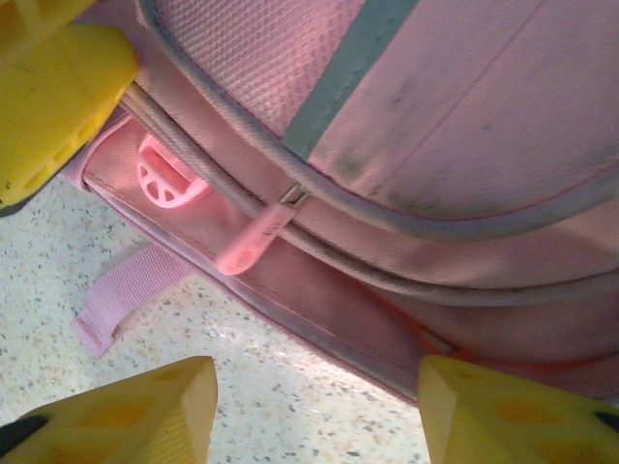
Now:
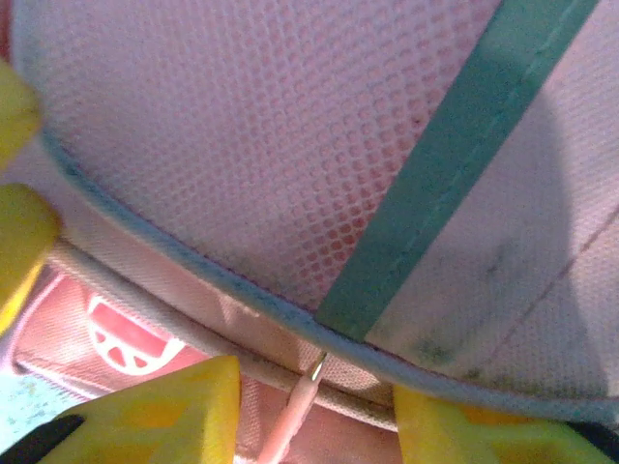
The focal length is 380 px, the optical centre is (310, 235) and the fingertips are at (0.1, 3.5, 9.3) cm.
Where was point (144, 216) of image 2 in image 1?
[194, 60]
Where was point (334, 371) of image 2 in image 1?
[306, 217]
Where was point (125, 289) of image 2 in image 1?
[169, 127]
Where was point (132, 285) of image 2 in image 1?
[175, 124]
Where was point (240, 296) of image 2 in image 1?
[240, 124]
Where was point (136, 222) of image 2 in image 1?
[189, 65]
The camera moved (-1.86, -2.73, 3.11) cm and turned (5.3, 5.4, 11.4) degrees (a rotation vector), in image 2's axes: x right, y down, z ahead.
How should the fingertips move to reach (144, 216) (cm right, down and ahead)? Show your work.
Same point in image 1: (194, 60)
Lens distortion: small
Corrected for the turn = (194, 60) rotated by (-5.3, -5.4, -11.4) degrees = (129, 125)
Disparity in y = 125 - 216 = -91 px
Pixels from centre = 125 - 235 = -110 px
Depth = (focal length * move down - pixels from centre * move ahead) / disparity = (380 * (-2.73) - (-110) * 3.11) / (-91) = (-1037.4 - (-342.1)) / (-91) = -695.3 / (-91) = 7.6 cm
Right of the camera = (x - centre x) * depth / focal length = (144 - 310) * 7.6 / 380 = -3.3 cm
Down from the camera = (y - centre y) * depth / focal length = (216 - 235) * 7.6 / 380 = -0.4 cm
Offset = (right, down, depth) - fingertips = (-3.3, -0.4, 7.6) - (0.1, 3.5, 9.3) = (-3.4, -3.9, -1.7) cm
Is that point where the fingertips would close? no
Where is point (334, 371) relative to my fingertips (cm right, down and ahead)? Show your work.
Same point in image 1: (306, 217)
Lens distortion: small
Corrected for the turn = (306, 217) rotated by (-5.3, -5.4, -11.4) degrees = (270, 257)
Disparity in y = 257 - 371 = -114 px
Pixels from centre = 257 - 235 = 22 px
Depth = (focal length * move down - pixels from centre * move ahead) / disparity = (380 * (-2.73) - 22 * 3.11) / (-114) = (-1037.4 - 68.42) / (-114) = -1105.82 / (-114) = 9.7 cm
Right of the camera = (x - centre x) * depth / focal length = (334 - 310) * 9.7 / 380 = 0.6 cm
Down from the camera = (y - centre y) * depth / focal length = (371 - 235) * 9.7 / 380 = 3.5 cm
Offset = (right, down, depth) - fingertips = (0.6, 3.5, 9.7) - (0.1, 3.5, 9.3) = (0.5, 0.0, 0.4) cm
Is that point where the fingertips would close? yes
